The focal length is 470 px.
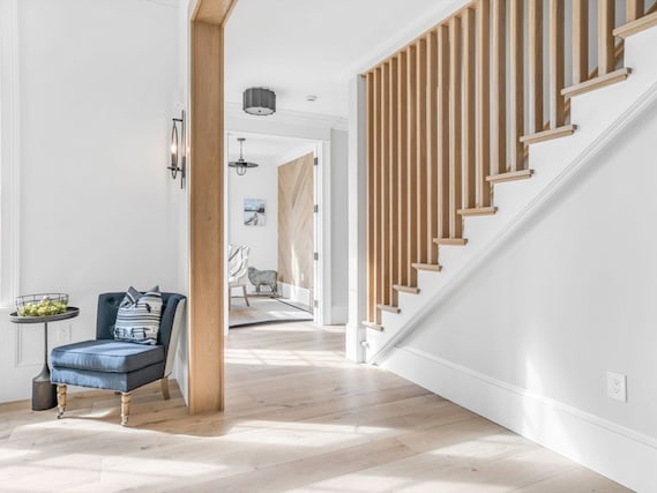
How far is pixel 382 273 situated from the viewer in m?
3.88

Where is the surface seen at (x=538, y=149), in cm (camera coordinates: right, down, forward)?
(102, -47, 231)

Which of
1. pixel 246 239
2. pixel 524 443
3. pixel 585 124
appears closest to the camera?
pixel 585 124

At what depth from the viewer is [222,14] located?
2691 mm

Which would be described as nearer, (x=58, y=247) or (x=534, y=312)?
(x=534, y=312)

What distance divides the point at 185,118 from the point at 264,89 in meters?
1.73

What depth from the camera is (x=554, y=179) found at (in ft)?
7.32

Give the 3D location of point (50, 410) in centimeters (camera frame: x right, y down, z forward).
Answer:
(-173, 102, 290)

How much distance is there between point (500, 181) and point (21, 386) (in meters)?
3.27

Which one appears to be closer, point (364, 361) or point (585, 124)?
point (585, 124)

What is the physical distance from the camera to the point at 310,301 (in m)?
7.35

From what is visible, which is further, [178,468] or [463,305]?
[463,305]

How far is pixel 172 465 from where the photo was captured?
2.20 metres

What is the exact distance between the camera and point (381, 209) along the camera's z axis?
3.93 m

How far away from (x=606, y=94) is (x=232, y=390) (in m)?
2.80

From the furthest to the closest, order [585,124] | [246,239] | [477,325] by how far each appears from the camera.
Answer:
[246,239], [477,325], [585,124]

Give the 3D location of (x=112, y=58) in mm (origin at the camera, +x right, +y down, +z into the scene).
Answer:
(-1565, -1364, 3385)

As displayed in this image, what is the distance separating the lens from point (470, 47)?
301 centimetres

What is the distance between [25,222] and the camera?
3.12 metres

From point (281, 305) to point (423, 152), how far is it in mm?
4500

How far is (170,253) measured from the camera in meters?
3.59

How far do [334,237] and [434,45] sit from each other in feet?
9.32

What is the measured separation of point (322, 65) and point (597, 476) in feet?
11.4
